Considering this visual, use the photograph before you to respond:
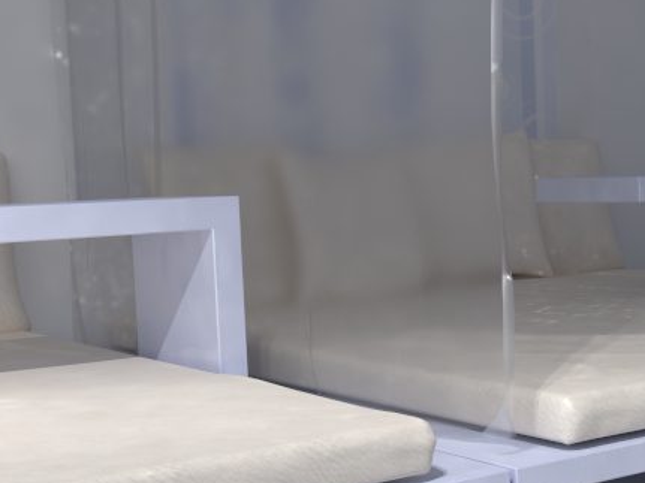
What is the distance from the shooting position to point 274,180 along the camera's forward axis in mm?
2695

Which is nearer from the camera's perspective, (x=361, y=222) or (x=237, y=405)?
(x=237, y=405)

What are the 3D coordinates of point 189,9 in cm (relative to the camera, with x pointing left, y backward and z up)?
(29, -301, 52)

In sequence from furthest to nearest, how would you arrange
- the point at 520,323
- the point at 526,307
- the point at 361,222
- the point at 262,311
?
1. the point at 526,307
2. the point at 520,323
3. the point at 262,311
4. the point at 361,222

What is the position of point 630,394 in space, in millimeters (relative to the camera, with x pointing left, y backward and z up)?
(-540, -2283, -267)

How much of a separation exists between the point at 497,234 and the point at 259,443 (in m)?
0.52

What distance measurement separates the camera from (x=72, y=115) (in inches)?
144

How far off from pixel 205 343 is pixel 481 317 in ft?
2.53

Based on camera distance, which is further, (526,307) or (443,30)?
(526,307)

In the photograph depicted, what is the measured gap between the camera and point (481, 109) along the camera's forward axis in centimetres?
213

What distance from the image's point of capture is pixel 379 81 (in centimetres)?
242

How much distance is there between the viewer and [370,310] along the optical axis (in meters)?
2.44

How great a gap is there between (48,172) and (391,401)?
1.75m

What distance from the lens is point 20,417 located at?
219cm

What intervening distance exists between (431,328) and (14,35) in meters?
1.91

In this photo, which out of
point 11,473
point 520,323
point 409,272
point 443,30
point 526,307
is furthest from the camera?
point 526,307

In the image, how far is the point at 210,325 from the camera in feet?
9.12

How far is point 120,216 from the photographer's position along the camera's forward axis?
8.65 feet

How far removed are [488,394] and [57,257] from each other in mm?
1889

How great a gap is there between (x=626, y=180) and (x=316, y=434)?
1.67 m

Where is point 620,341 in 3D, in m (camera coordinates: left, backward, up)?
(-0.62, -2.74, -0.21)

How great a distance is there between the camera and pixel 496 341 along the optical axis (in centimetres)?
222

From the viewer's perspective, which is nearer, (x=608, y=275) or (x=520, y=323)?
(x=520, y=323)
